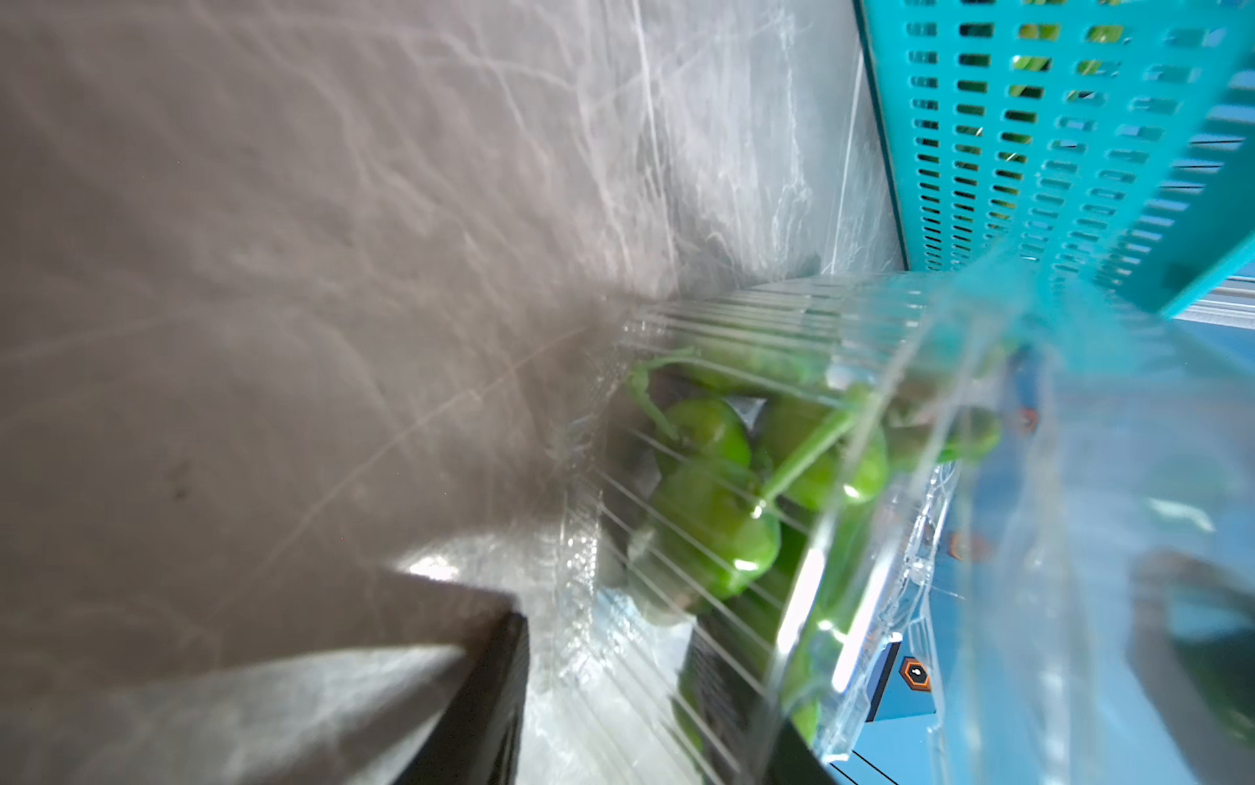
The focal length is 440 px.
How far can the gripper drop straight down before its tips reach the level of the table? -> 0.016 metres
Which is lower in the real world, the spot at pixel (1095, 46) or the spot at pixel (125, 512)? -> the spot at pixel (125, 512)
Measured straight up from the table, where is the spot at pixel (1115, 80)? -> 0.065 metres
